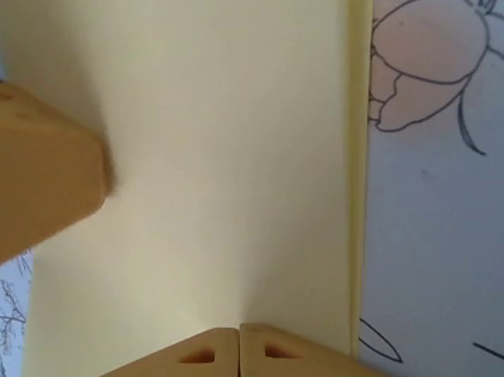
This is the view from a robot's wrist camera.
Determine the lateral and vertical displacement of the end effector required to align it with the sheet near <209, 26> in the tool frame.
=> Left: 0.5 centimeters, then up: 5.2 centimeters.
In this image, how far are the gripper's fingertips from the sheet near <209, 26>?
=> About 5.4 centimeters.
